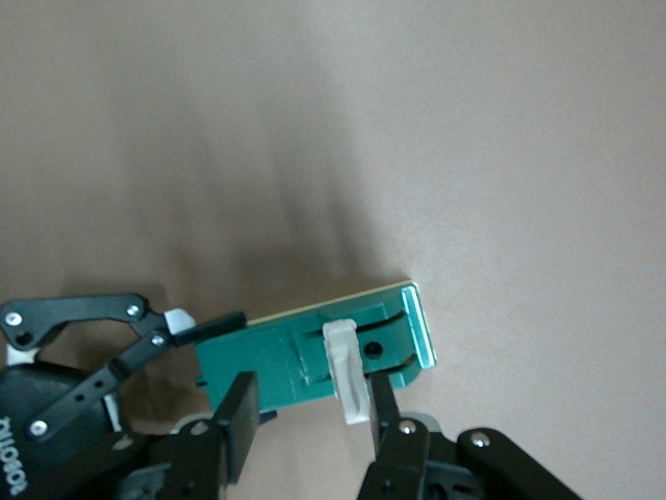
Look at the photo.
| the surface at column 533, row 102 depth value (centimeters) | 22 |
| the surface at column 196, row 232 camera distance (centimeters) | 23 |
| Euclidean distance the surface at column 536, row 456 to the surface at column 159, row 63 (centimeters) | 31 |
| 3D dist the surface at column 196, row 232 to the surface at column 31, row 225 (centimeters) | 10 |
